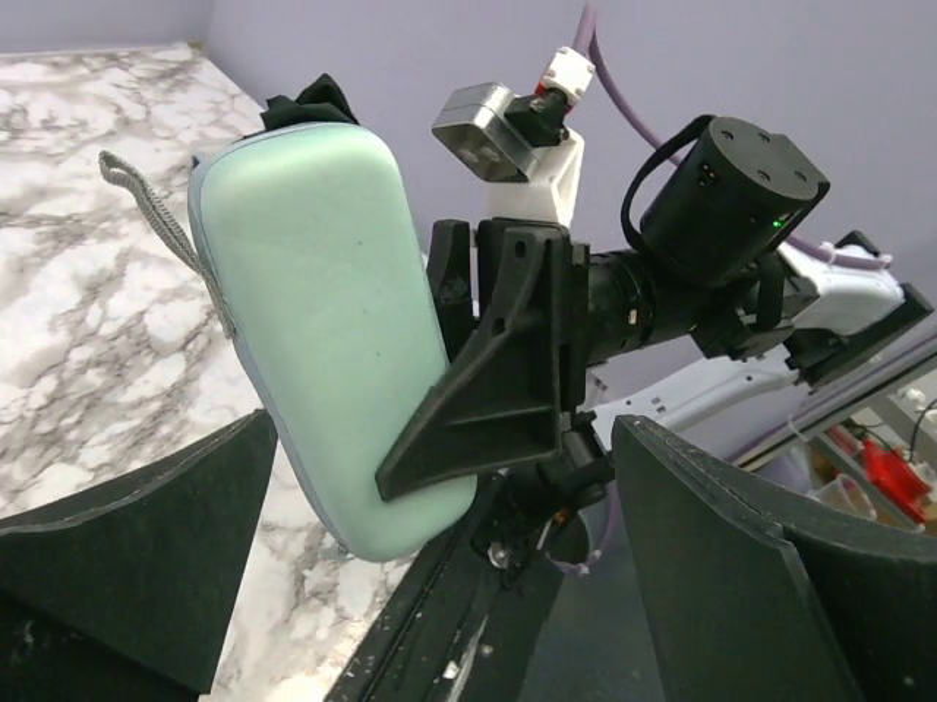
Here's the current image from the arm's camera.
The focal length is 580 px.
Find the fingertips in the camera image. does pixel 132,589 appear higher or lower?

Lower.

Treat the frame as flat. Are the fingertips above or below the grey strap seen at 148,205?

Below.

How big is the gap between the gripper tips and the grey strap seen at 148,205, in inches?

Approx. 5.5 in.

